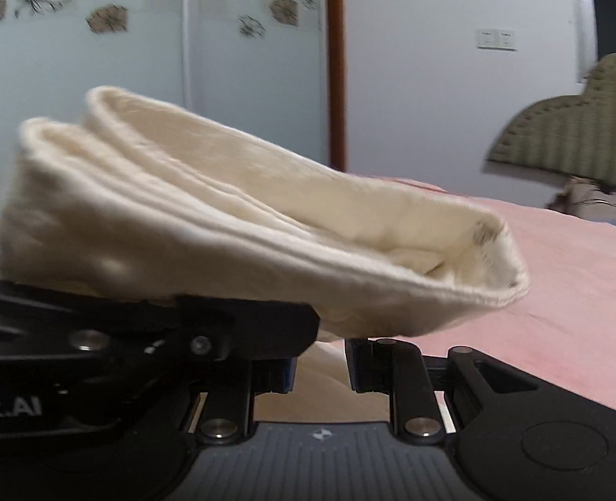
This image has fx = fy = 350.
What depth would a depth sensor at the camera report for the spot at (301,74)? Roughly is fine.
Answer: 5 ft
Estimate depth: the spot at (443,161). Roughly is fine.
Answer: 5 ft
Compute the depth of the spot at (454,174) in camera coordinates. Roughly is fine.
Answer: 5 ft
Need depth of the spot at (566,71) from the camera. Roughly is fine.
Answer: 3 ft
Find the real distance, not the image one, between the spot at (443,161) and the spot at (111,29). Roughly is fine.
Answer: 5 ft
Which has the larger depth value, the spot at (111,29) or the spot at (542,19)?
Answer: the spot at (542,19)
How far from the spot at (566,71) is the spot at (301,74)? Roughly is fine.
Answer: 4 ft
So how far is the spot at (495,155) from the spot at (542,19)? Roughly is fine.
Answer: 2 ft
